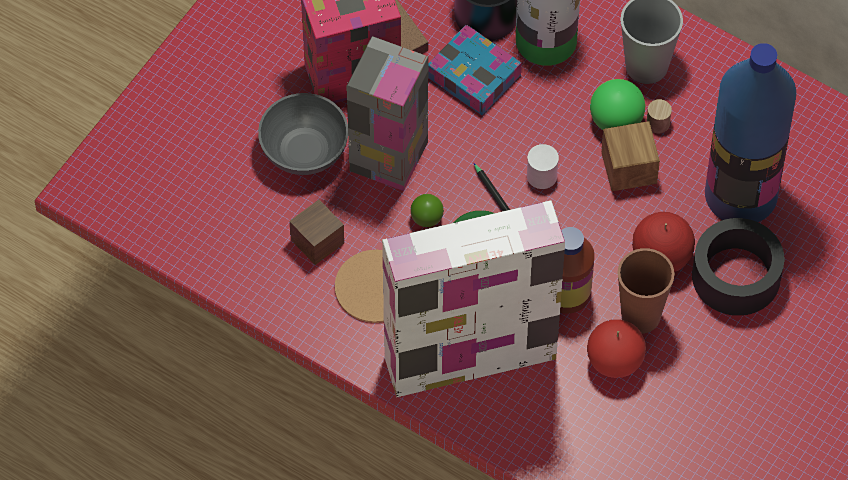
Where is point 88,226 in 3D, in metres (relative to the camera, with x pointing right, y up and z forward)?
(-0.400, 0.016, 4.111)

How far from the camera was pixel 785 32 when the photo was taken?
450.9 cm

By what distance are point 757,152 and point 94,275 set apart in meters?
1.243

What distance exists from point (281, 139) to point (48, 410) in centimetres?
77.4

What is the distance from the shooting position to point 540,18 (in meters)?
4.133

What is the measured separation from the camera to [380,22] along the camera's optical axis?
4.070m

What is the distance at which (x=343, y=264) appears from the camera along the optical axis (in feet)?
13.392

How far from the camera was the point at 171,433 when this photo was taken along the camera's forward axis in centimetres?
474.0

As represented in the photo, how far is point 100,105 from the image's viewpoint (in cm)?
499.8

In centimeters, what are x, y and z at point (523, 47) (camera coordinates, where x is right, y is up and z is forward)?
(12.2, 23.5, 421.2)

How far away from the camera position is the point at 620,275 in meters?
3.968

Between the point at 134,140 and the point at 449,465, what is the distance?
0.794 metres

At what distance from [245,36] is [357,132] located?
262 mm

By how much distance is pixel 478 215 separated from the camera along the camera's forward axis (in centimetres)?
399.7

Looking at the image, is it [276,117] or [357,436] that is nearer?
[276,117]

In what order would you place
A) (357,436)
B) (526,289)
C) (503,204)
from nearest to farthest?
(526,289) < (503,204) < (357,436)

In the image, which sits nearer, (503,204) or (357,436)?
(503,204)

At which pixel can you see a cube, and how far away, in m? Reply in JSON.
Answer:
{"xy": [317, 232], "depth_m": 4.056}
